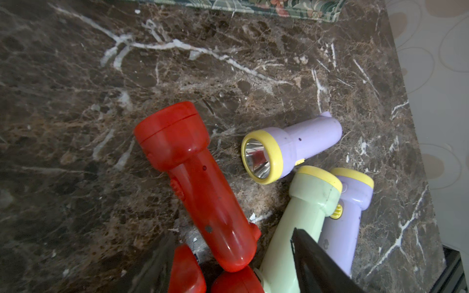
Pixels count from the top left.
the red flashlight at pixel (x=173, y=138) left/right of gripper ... left
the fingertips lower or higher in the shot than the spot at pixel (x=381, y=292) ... higher
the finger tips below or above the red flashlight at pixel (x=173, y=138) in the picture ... below
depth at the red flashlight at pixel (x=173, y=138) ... 104 millimetres
